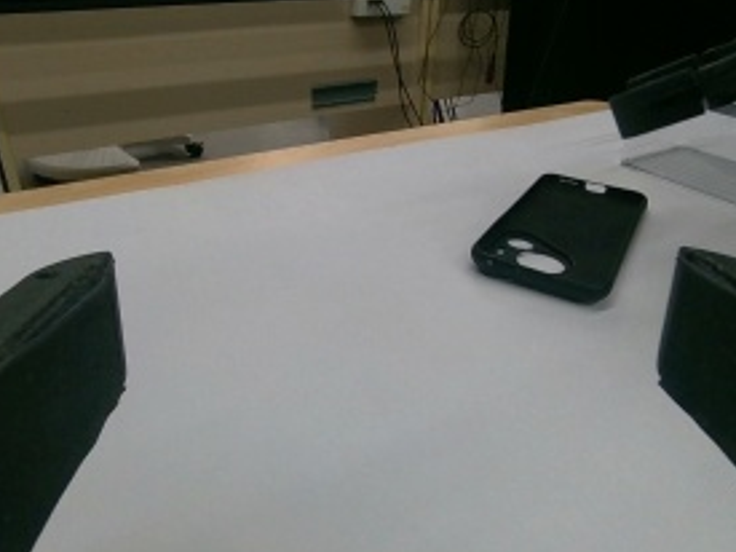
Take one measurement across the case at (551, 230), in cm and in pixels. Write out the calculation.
Real size ≈ 8.0 cm
Opposite edges: (502, 215), (627, 254)
Size in pixels = sqrt((627 - 502)^2 + (254 - 215)^2) = 131 px
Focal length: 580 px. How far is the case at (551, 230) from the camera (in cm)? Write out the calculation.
Distance = focal length * real size / size in pixels = 580 * 8.0 / 131 = 35.4 cm
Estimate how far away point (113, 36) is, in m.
1.339
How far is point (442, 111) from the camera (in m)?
1.853
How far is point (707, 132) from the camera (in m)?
0.579
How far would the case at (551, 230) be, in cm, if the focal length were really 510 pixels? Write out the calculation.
Distance = focal length * real size / size in pixels = 510 * 8.0 / 131 = 31.1 cm
